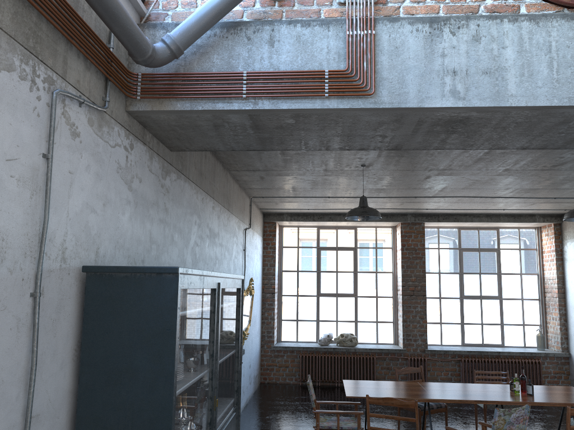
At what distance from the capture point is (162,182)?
4403 millimetres

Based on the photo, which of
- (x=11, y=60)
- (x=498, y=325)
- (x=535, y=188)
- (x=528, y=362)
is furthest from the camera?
(x=498, y=325)

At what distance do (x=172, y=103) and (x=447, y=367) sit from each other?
968 cm

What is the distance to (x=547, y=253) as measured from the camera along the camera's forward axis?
1163 cm

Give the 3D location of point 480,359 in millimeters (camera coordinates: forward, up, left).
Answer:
(10861, -3166, -4231)

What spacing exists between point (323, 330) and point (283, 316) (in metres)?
1.01

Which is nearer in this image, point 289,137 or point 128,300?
point 128,300

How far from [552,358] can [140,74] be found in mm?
10939

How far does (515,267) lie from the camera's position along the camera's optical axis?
1203cm

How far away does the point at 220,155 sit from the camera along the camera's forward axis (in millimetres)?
6605

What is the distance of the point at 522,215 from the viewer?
11.3 metres

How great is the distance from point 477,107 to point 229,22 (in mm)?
1855

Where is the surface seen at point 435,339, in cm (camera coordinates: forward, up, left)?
(1193, -298, -357)

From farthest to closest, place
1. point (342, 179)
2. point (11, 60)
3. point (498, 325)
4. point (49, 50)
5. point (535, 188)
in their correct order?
point (498, 325), point (535, 188), point (342, 179), point (49, 50), point (11, 60)

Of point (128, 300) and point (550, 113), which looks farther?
point (550, 113)

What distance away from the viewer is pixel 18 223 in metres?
2.32

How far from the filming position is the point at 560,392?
6350mm

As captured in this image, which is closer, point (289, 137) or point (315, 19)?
point (315, 19)

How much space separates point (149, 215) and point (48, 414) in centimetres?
181

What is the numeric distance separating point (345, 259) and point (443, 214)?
2.59 metres

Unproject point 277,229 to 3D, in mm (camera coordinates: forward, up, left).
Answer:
(12172, -364, 226)

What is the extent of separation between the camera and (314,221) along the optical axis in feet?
38.4

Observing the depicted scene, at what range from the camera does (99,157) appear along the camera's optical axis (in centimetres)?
316
